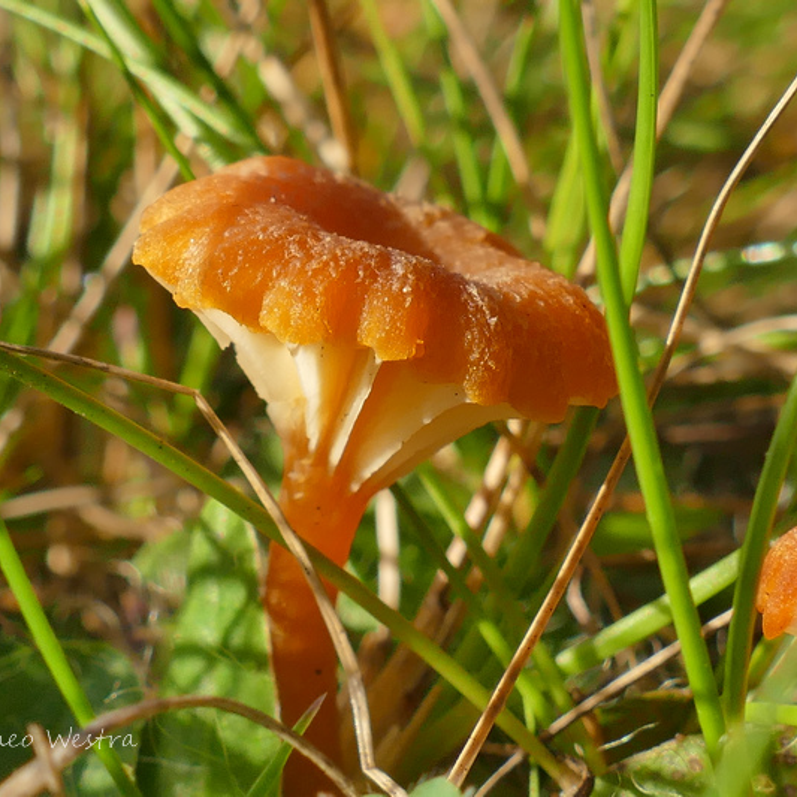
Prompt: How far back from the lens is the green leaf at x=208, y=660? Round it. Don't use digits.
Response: seven centimetres

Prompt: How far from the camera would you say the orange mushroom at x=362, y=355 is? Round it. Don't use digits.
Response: seven centimetres

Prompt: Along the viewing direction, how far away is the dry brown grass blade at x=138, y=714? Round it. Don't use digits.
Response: five centimetres

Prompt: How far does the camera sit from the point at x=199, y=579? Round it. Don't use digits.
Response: eight centimetres

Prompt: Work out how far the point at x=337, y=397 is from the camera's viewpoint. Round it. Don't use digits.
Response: seven centimetres

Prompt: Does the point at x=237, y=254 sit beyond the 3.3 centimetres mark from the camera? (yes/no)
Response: yes

